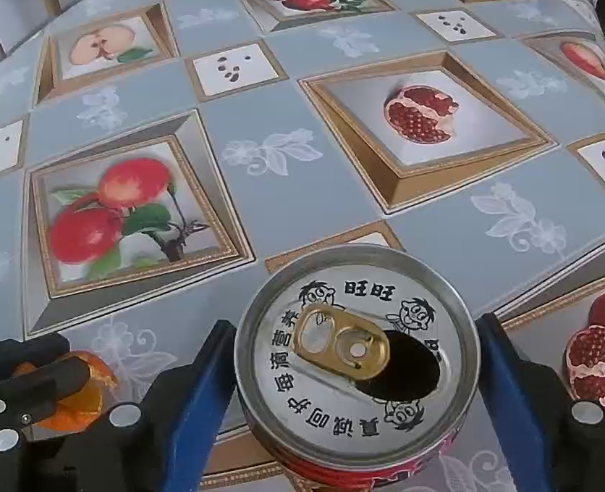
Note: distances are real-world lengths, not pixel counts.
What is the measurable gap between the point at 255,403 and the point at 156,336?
120 mm

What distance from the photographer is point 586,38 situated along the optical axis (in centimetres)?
35.3

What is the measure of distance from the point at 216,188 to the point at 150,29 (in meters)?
0.227

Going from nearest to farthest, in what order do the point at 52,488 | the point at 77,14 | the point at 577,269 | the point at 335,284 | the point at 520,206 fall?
the point at 52,488 < the point at 335,284 < the point at 577,269 < the point at 520,206 < the point at 77,14

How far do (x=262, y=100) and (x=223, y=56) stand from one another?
73mm

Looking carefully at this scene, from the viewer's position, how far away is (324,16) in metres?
0.368

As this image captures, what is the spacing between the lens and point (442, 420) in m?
0.092

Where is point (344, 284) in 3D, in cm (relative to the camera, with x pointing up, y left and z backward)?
(-1.0, -1.1, -11.4)

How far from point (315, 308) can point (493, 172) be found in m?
0.190

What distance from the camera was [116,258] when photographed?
9.01 inches

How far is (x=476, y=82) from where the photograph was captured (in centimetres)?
30.3

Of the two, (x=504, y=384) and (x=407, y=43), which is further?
(x=407, y=43)

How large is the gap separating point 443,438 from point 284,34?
34.5 centimetres

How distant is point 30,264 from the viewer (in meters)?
0.229

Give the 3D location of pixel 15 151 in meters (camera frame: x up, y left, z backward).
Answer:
(0.067, 0.222, -0.284)

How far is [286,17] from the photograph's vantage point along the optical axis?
368 mm

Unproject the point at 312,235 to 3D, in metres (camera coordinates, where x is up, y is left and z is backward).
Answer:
(0.006, -0.005, -0.233)

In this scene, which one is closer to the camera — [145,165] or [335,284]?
[335,284]

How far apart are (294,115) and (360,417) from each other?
0.751 feet

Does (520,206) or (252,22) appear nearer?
(520,206)

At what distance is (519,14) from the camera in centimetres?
37.5

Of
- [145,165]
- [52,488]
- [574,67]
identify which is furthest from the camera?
[574,67]

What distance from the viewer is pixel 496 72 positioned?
0.312 meters
